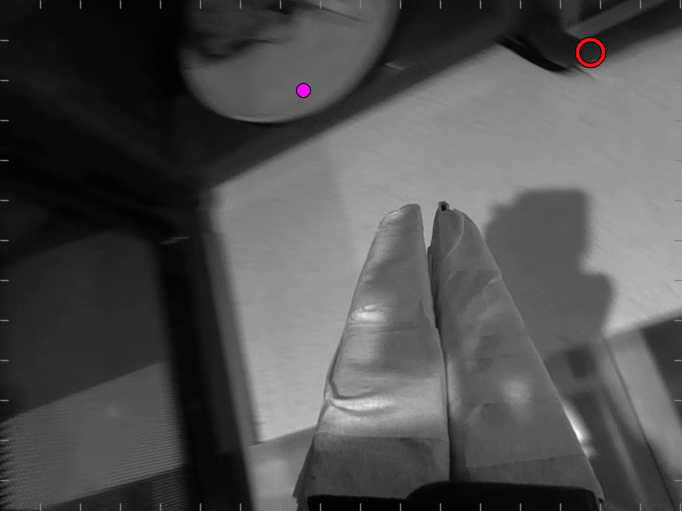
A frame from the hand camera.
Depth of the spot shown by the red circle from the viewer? Approx. 16.6 inches
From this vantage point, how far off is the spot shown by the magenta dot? Approx. 18.0 inches
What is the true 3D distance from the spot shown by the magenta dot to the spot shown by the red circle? Approx. 9.3 inches
